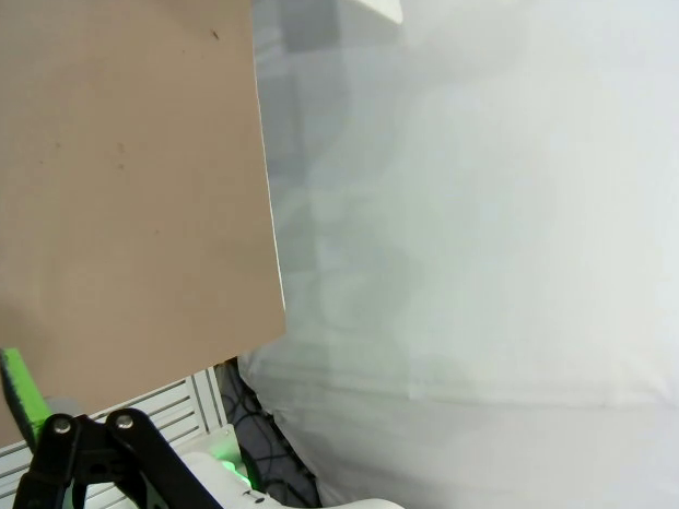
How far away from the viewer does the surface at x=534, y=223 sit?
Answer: approx. 0.425 m
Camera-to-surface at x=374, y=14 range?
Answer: approx. 0.449 m
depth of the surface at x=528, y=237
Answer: approx. 0.427 m
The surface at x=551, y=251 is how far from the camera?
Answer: approx. 0.423 m
